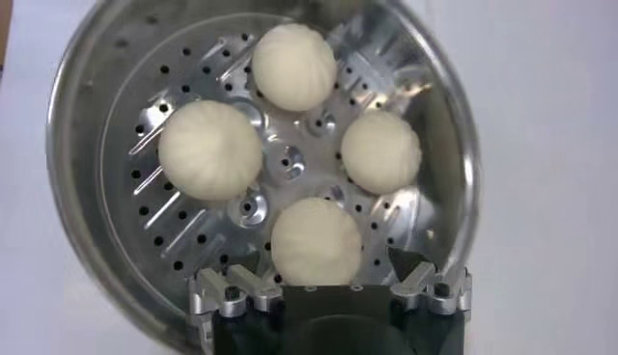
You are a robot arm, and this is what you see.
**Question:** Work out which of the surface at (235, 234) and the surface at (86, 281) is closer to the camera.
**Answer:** The surface at (235, 234)

